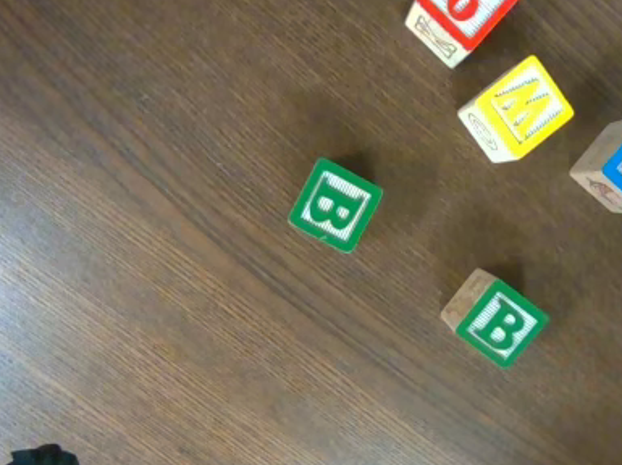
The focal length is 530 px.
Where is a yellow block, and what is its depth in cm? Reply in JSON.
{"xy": [516, 107], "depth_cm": 21.0}
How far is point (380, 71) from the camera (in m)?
0.236
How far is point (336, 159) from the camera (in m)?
0.243
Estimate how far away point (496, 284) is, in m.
0.223
